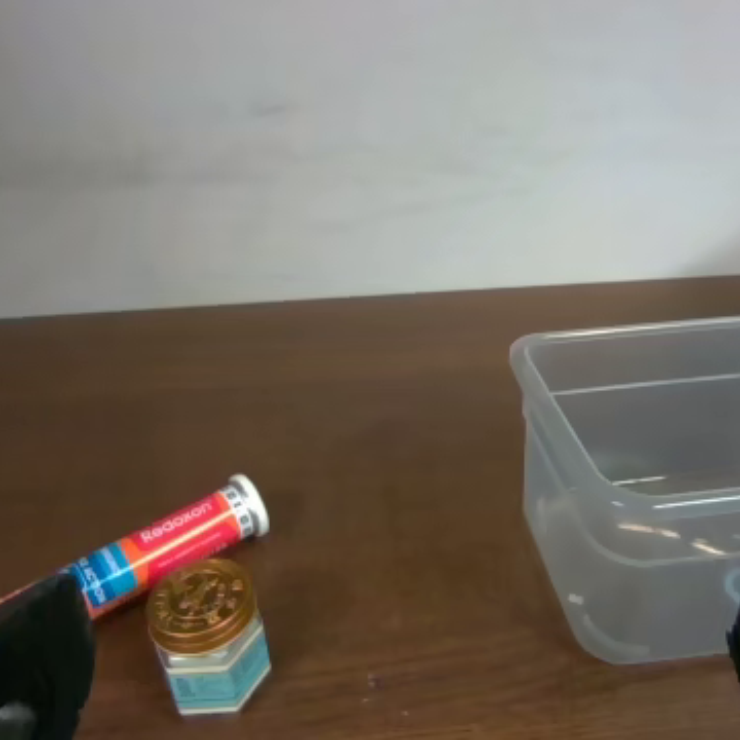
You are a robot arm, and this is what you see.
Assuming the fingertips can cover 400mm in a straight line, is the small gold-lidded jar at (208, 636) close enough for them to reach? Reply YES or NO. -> YES
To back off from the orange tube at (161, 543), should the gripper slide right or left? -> right
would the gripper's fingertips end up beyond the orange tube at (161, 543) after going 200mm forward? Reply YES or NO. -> YES
